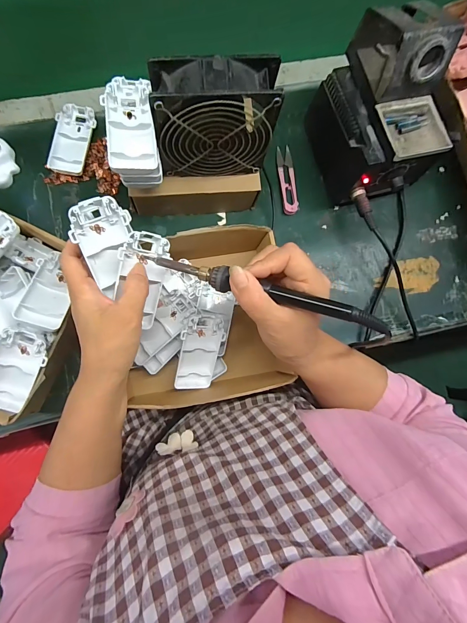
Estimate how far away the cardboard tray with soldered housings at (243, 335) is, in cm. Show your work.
Edges: (212, 227), (212, 403)
Real size across the view: about 21.4 cm
Size in the image = 403 - 227 = 176 px
Focal length: about 310 px
Depth = focal length * real size / size in the image = 310 * 21.4 / 176 = 37.7 cm
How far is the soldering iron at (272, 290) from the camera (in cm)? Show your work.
Edges: (140, 254), (392, 334)
Real size across the view: about 21.8 cm
Size in the image = sqrt((392 - 140)^2 + (334 - 254)^2) = 264 px
Depth = focal length * real size / size in the image = 310 * 21.8 / 264 = 25.6 cm
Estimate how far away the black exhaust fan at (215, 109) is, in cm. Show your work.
Edges: (149, 100), (283, 100)
Real size across the view: about 14.0 cm
Size in the image = 283 - 149 = 134 px
Depth = focal length * real size / size in the image = 310 * 14.0 / 134 = 32.4 cm
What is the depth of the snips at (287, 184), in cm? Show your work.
Edges: (279, 147), (289, 215)
Real size across the view: about 9.8 cm
Size in the image = sqrt((289 - 279)^2 + (215 - 147)^2) = 69 px
Depth = focal length * real size / size in the image = 310 * 9.8 / 69 = 44.0 cm
